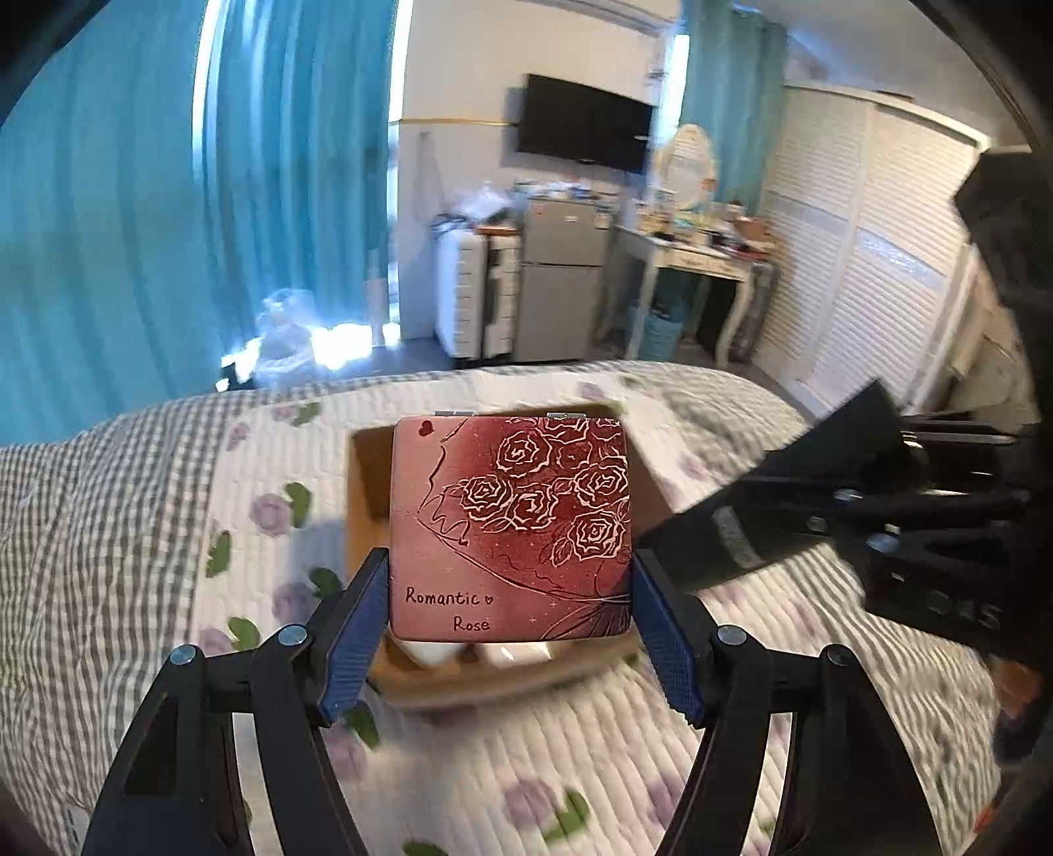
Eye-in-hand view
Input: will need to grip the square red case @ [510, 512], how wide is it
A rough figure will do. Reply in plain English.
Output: The square red case @ [510, 512] is approximately 66 mm in width.
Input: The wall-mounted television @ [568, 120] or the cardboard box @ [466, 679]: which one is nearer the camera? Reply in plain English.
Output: Of the wall-mounted television @ [568, 120] and the cardboard box @ [466, 679], the lower depth value goes to the cardboard box.
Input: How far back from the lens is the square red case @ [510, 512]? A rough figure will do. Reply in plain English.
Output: Along the camera's viewing axis, the square red case @ [510, 512] is 106 mm out.
